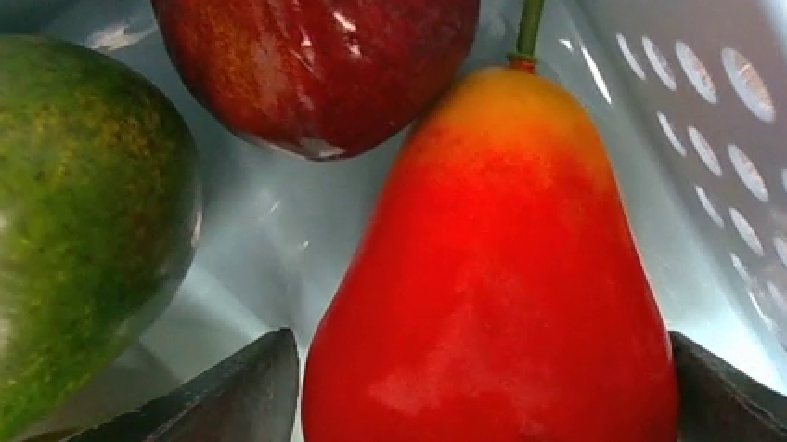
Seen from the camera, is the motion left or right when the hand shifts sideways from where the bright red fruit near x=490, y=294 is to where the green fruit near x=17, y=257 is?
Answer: left
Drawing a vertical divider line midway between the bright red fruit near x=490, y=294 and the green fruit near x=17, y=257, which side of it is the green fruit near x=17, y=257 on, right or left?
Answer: left
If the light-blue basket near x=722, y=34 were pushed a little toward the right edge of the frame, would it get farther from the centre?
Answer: yes
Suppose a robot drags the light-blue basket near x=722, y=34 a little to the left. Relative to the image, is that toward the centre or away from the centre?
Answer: toward the centre
